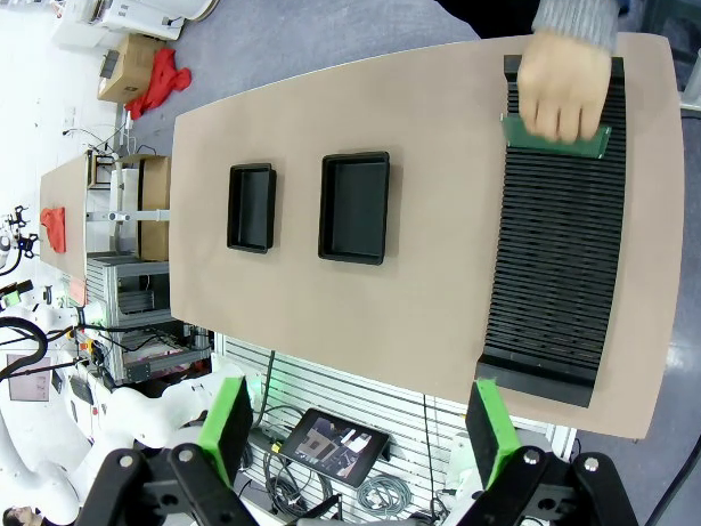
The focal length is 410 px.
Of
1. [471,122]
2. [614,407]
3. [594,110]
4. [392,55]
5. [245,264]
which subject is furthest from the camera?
[245,264]

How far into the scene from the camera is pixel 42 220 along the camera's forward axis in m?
2.048

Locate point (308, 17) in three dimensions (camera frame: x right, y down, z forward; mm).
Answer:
(-221, -1287, 1873)

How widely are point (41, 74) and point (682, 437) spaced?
4.613 meters

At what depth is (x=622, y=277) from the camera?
0.478m

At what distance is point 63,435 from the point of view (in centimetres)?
253.9

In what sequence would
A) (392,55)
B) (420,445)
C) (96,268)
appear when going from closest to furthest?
(392,55), (420,445), (96,268)

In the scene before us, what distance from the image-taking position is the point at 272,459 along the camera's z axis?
112.1 centimetres

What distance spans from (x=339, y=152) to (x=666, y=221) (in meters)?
0.569

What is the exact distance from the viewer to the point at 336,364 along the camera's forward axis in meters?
0.785

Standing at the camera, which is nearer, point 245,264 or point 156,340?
point 245,264

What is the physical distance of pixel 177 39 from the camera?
8.689 ft

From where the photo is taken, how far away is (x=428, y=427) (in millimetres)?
818

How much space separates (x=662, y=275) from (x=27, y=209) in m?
3.752

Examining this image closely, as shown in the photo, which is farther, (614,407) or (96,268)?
(96,268)

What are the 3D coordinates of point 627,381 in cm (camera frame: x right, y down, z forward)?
(39.8, 16.7, 47.5)

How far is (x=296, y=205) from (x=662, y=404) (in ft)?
4.595

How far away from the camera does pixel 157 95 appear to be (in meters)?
2.597

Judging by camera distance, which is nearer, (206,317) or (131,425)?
(131,425)

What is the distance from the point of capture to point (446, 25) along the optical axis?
1460mm

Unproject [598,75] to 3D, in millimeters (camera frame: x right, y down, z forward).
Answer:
(246, -188, 324)

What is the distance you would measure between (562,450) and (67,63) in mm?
4049

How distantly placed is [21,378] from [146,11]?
2.823 metres
